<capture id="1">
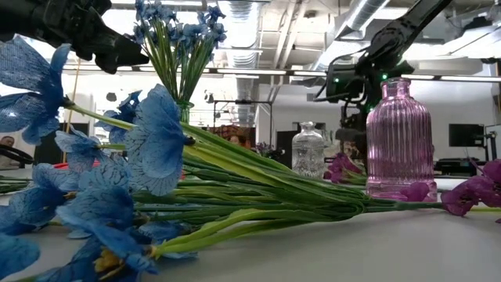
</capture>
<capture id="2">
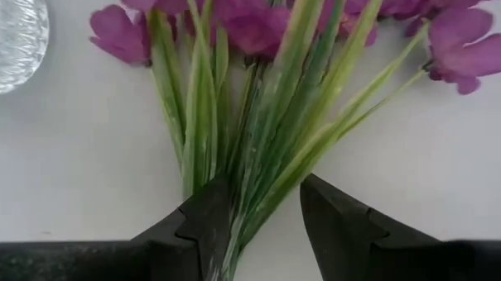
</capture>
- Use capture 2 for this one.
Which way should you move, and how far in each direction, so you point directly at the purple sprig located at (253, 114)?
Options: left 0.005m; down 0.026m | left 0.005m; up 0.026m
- left 0.005m; up 0.026m
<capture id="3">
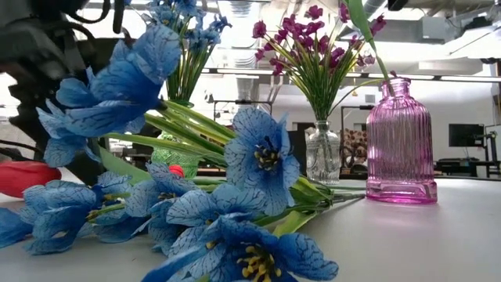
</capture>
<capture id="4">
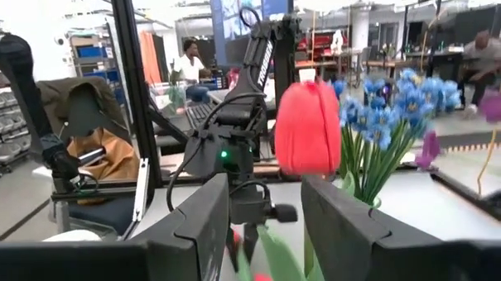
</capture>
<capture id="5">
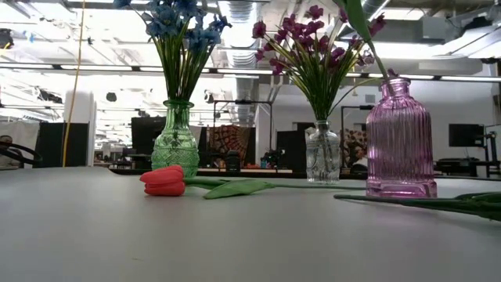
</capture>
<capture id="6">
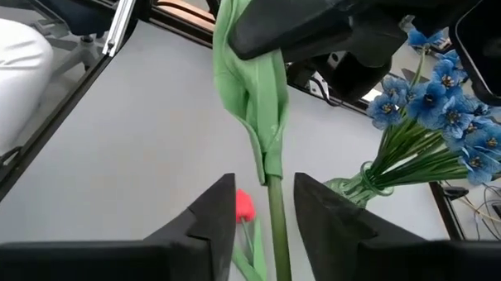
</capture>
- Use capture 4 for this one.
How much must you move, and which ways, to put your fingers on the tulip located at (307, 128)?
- right 0.020m; up 0.019m; forward 0.018m
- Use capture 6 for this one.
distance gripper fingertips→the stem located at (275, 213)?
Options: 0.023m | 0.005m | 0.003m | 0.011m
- 0.023m
